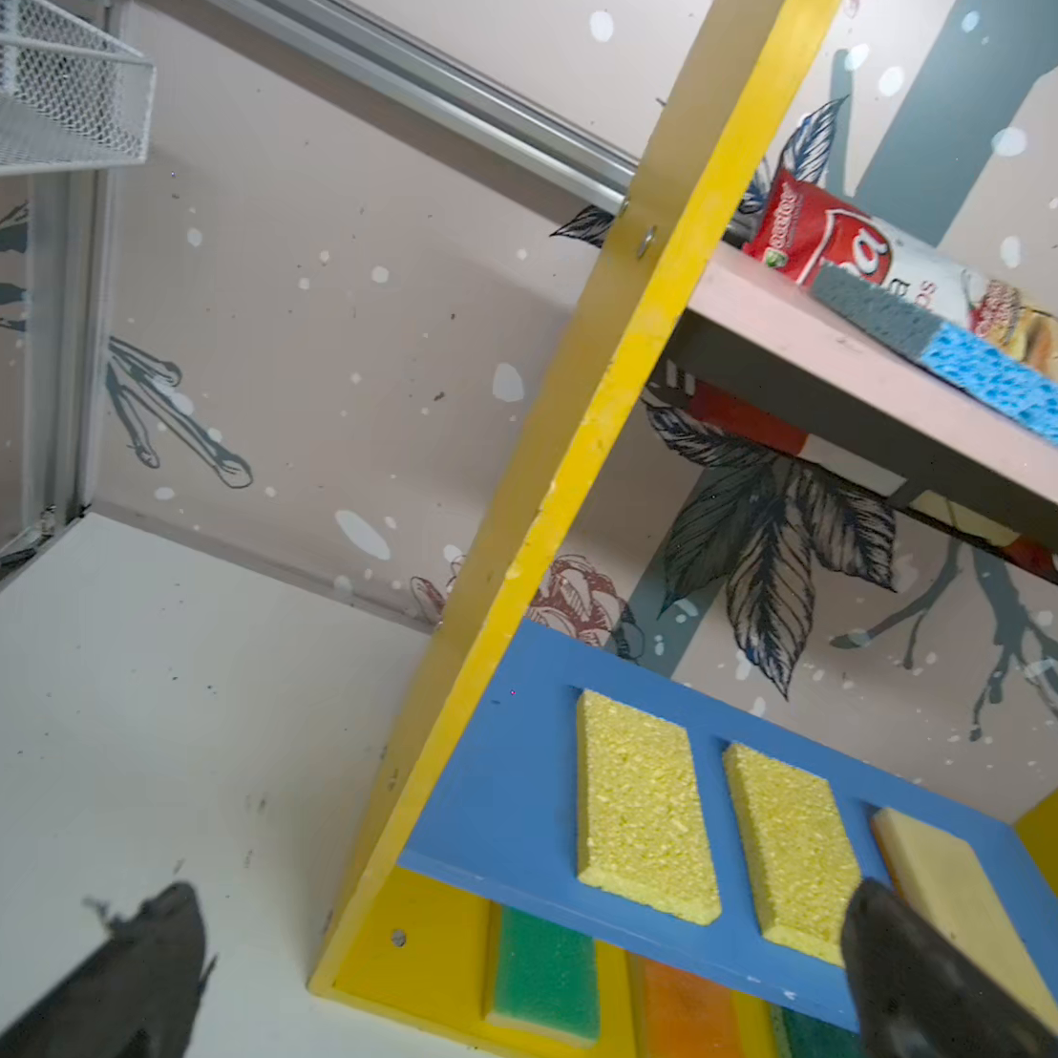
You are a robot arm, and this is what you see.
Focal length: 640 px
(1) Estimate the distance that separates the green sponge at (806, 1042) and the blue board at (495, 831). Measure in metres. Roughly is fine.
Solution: 0.30 meters
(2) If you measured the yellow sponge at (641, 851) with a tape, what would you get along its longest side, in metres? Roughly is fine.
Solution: 0.12 meters
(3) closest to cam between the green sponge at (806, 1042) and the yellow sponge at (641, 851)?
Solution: the yellow sponge
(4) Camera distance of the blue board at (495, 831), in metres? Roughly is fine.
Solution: 0.33 meters
